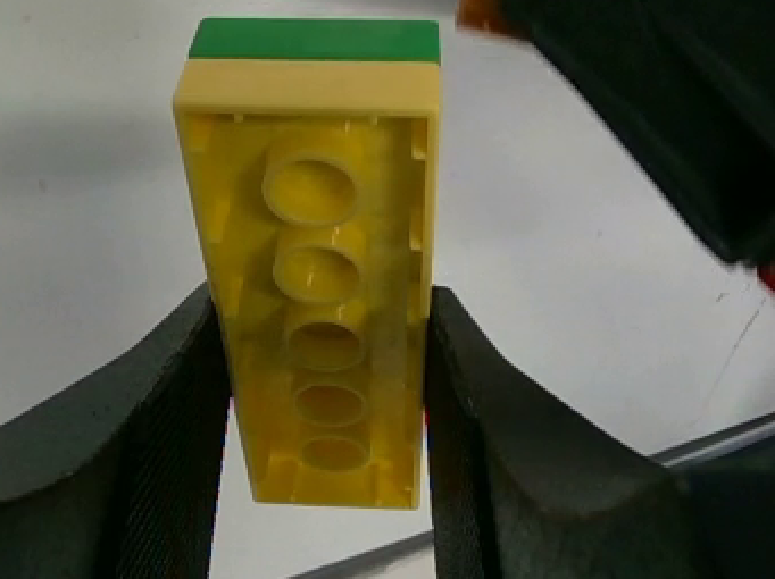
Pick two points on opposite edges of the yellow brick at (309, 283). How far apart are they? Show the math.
Physical span ≈ 3.0 cm
Opposite edges: (209, 282), (427, 285)
Apparent span = √((427 − 209)² + (285 − 282)²) = 218 px
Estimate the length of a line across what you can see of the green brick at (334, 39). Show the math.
Physical span ≈ 2.9 cm
Opposite edges: (194, 37), (437, 41)
Apparent span = √((437 − 194)² + (41 − 37)²) = 243 px
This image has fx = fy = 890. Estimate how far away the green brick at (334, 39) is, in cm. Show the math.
Distance from the camera = focal length × physical span ÷ apparent span = 890 × 2.9 ÷ 243 = 10.6 cm
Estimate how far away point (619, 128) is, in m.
0.20
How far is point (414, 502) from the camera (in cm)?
15.9
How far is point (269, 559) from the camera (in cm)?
35.2
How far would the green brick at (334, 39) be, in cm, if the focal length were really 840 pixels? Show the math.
Distance from the camera = focal length × physical span ÷ apparent span = 840 × 2.9 ÷ 243 = 10.0 cm
